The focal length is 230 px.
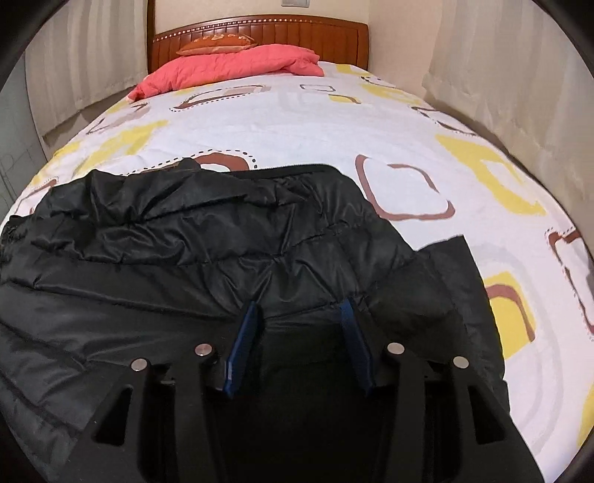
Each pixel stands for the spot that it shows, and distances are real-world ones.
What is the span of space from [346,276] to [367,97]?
629 millimetres

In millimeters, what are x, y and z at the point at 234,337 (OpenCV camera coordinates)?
(-25, 32, 78)

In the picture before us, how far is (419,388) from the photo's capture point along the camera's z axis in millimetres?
50

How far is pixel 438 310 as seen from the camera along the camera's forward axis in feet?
0.347

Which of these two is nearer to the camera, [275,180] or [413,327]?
[413,327]

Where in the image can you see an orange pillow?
[216, 40]

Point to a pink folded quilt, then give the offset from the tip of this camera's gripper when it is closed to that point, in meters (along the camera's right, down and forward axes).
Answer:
[231, 69], offset (-0.277, -0.754, 0.532)

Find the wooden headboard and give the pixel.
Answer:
[297,33]

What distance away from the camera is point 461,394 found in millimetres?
44

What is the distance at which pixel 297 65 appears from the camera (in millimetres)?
681

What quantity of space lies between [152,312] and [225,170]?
176mm

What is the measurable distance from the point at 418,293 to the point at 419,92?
37.75 inches

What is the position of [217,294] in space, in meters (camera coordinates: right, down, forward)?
(-0.045, 0.024, 0.117)

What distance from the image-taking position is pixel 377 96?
0.554 meters

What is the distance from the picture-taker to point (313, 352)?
0.102m

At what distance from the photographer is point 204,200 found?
0.126 m

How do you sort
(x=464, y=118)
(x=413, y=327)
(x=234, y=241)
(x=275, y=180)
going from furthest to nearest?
(x=464, y=118), (x=275, y=180), (x=234, y=241), (x=413, y=327)

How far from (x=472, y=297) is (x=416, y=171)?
203 millimetres

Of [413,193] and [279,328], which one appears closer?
[279,328]

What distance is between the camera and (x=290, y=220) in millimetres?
133
